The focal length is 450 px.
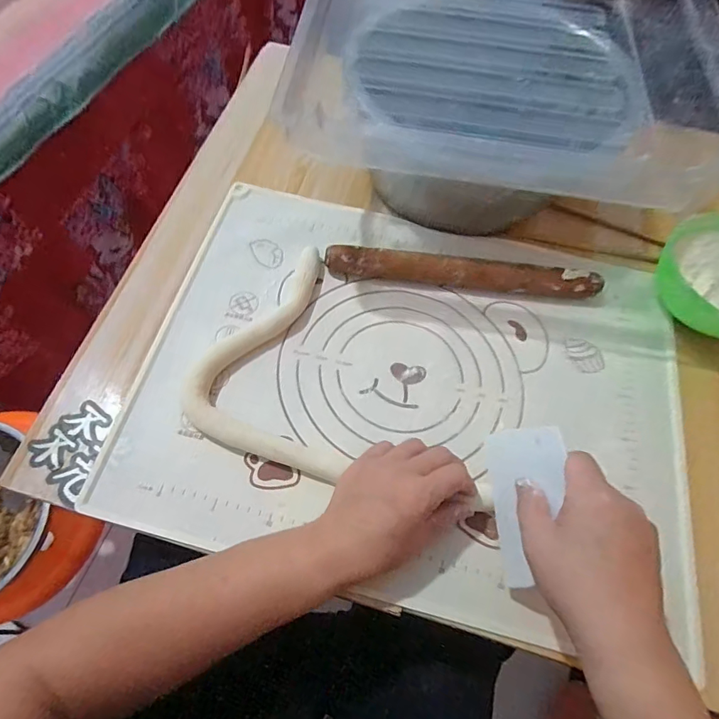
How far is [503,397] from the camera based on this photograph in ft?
1.463

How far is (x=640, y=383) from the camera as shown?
0.472 metres

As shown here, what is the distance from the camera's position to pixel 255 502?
361 millimetres

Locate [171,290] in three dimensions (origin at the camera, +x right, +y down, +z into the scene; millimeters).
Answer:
(-200, -71, 461)

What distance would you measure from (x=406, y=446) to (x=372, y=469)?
0.140 ft

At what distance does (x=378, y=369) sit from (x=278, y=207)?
238 mm

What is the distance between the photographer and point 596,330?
0.498m

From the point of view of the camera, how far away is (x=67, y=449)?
360mm

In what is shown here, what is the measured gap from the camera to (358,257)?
476 mm

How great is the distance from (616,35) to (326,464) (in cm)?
55.1

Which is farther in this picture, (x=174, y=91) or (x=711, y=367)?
(x=174, y=91)

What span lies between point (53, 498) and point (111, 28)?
0.824m

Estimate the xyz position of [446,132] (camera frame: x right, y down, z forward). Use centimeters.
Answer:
(8.0, -21.7, 47.6)

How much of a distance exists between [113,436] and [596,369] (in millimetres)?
465

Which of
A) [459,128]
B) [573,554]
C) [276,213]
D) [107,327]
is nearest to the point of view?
[573,554]

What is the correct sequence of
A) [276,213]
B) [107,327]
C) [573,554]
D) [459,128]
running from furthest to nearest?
[276,213] > [459,128] > [107,327] > [573,554]

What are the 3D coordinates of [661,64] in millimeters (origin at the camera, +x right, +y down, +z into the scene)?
(279, -273, 491)

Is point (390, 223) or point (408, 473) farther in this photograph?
point (390, 223)

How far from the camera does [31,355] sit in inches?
29.82

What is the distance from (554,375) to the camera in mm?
465

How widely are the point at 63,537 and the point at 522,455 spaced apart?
562 mm

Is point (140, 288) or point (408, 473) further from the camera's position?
point (140, 288)

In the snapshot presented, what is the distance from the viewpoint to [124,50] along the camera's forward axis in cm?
81.6
